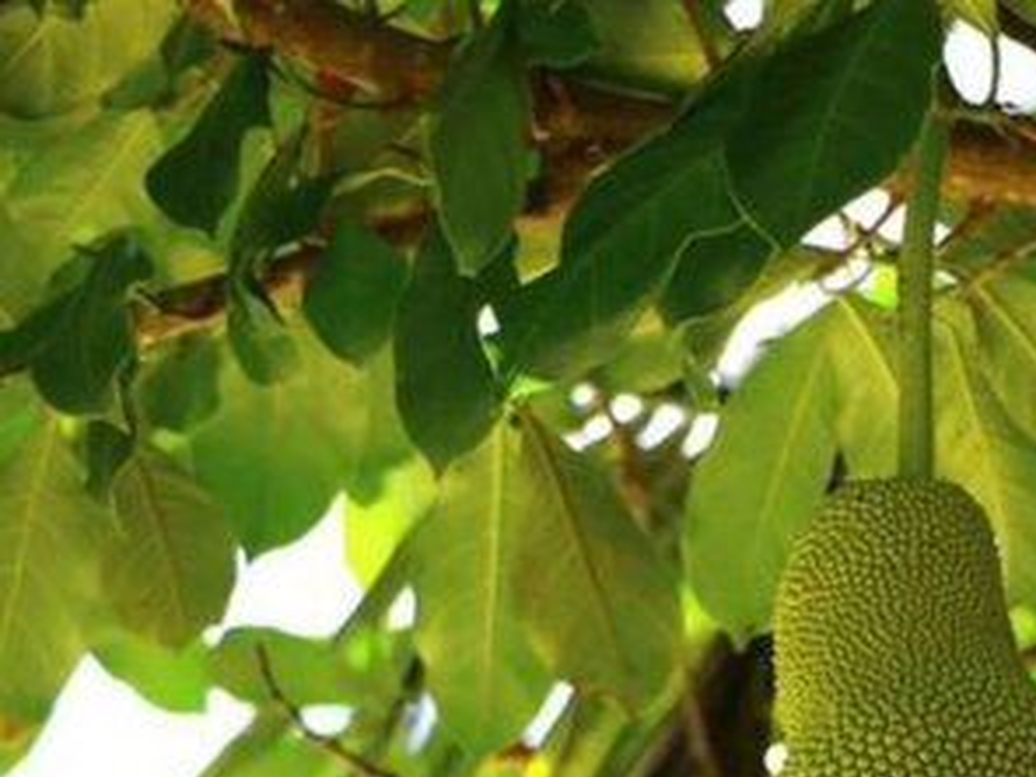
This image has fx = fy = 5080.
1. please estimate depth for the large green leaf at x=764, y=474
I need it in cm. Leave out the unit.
237.0
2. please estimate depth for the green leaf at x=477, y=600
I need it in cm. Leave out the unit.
249.7
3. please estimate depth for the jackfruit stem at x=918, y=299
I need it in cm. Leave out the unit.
213.1
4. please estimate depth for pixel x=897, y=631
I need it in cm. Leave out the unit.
207.4
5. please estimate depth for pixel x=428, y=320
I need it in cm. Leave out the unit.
208.6
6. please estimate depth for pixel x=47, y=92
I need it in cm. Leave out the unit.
228.2
